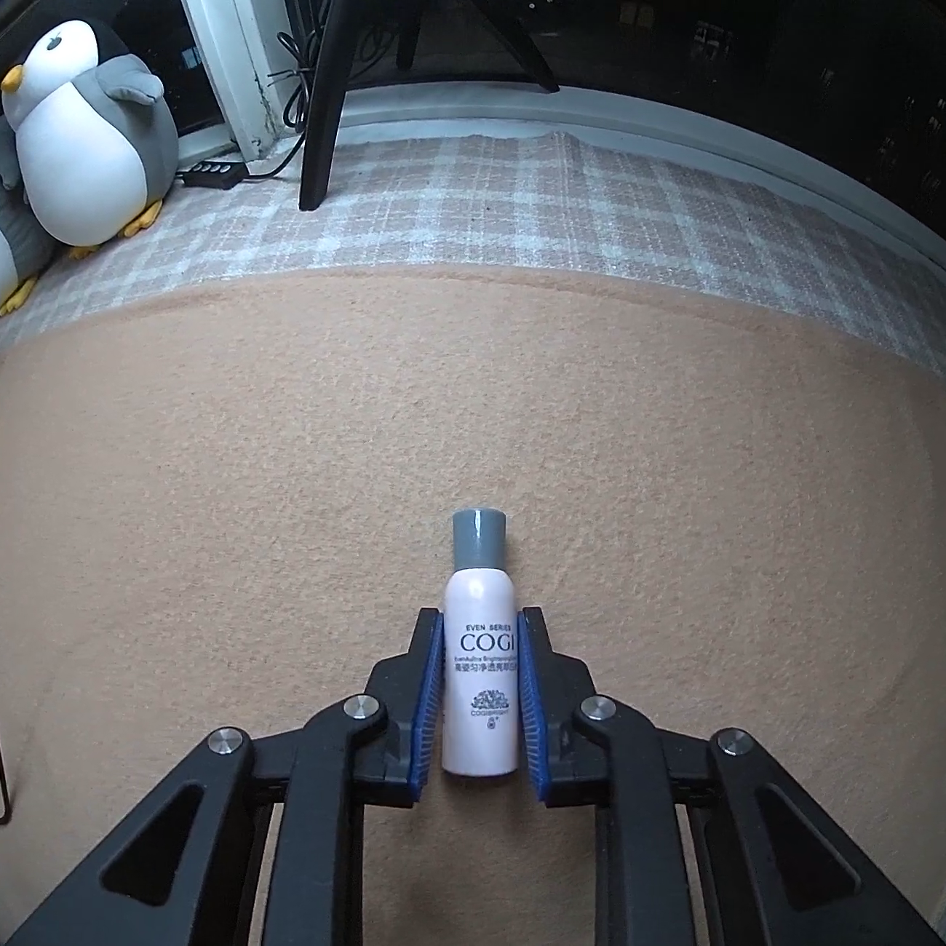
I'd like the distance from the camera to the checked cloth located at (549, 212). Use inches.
7.5in
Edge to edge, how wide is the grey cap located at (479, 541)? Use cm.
1.5cm
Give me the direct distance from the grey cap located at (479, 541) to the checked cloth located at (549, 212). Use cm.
17.4cm
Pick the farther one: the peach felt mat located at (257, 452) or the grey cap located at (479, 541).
the peach felt mat
